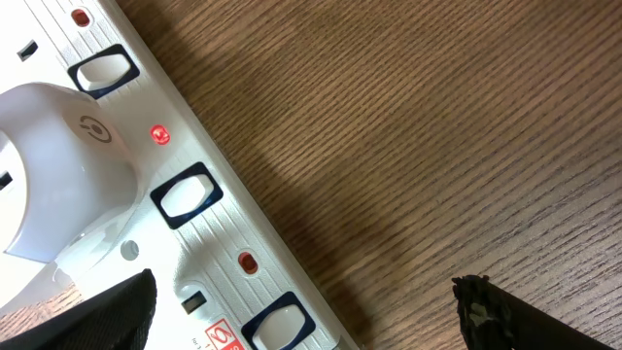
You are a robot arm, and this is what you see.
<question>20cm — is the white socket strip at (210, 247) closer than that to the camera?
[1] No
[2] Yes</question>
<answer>[2] Yes</answer>
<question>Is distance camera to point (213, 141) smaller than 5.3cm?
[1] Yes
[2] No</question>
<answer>[2] No</answer>
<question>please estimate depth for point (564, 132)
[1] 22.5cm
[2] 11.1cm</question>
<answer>[2] 11.1cm</answer>
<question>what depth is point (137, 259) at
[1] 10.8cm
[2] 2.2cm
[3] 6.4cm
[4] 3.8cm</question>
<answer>[1] 10.8cm</answer>
